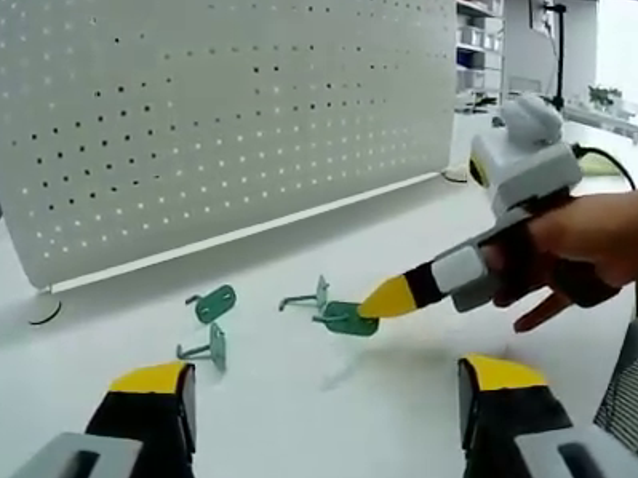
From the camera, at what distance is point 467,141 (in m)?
0.870

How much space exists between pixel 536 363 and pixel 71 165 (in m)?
0.470

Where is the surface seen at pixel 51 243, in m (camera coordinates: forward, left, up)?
(0.288, 0.295, -0.014)

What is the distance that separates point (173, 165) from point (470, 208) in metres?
0.424

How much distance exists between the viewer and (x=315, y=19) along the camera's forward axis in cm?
35.4

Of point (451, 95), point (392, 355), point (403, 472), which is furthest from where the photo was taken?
point (451, 95)

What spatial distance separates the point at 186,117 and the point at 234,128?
0.194ft

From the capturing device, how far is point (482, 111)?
142.4 cm

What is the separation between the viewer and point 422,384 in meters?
0.226

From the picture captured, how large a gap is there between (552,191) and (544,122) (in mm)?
46

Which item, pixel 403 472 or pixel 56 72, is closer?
pixel 403 472

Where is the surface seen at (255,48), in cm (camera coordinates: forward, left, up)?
(33.6, 7.4, 21.5)

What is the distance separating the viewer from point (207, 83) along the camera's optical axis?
0.322 m

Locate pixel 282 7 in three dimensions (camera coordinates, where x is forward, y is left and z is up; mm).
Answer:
(325, 44, 268)

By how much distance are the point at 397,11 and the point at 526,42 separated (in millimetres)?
5305

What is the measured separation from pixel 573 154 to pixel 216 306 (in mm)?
308

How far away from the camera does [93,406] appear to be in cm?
19.4

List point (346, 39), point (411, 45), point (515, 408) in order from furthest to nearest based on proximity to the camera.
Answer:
point (411, 45) → point (346, 39) → point (515, 408)

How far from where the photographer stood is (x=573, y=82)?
11.612ft

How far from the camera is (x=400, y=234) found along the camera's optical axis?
1.388 ft

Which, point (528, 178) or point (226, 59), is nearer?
point (528, 178)

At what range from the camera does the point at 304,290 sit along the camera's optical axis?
13.12 inches
